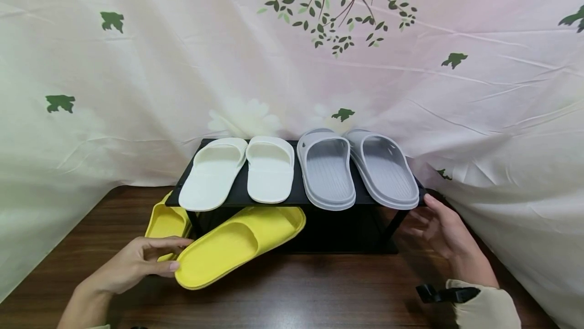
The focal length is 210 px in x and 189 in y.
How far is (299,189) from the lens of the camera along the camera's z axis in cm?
38.0

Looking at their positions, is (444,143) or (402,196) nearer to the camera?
(402,196)

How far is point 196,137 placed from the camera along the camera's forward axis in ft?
1.635

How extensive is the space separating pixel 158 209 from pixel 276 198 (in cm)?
35.2

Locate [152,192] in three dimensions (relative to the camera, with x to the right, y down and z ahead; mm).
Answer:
(-398, 93, 616)

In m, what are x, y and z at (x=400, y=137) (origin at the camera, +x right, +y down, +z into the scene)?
(0.273, -0.072, 0.513)

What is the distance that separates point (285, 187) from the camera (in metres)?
0.373

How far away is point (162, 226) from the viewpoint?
504mm

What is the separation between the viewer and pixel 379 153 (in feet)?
1.575

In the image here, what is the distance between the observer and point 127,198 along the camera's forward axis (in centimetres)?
59.1

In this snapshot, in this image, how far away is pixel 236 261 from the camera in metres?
0.358

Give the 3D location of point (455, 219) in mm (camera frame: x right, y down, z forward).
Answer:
(274, 101, 345)

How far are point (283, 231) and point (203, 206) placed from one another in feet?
0.475

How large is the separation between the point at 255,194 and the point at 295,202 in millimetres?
69

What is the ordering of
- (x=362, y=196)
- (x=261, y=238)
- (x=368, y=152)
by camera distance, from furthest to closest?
(x=368, y=152), (x=362, y=196), (x=261, y=238)

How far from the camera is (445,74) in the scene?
0.425 m

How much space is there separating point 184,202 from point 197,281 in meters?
0.146

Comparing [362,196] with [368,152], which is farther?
[368,152]

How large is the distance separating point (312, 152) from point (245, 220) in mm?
221

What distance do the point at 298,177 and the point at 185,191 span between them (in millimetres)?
200

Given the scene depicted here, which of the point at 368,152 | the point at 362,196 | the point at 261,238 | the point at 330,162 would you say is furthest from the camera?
the point at 368,152

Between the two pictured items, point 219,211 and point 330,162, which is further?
point 219,211

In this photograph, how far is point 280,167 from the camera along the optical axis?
0.425m
